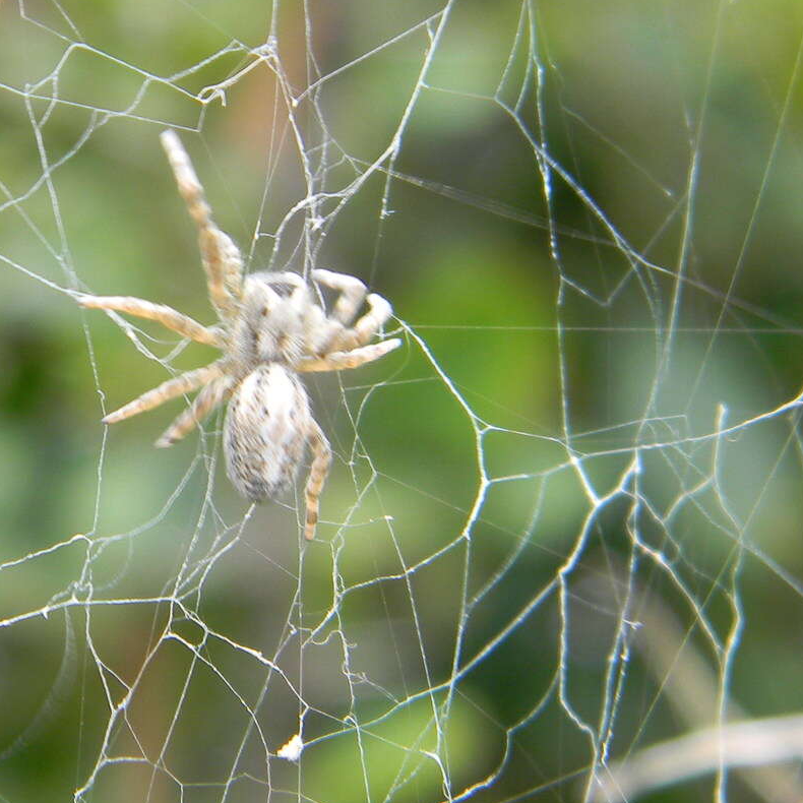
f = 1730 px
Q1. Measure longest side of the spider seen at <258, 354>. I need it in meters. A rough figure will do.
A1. Around 0.02m, longest side.

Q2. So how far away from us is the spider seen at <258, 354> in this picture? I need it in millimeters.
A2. About 76mm.

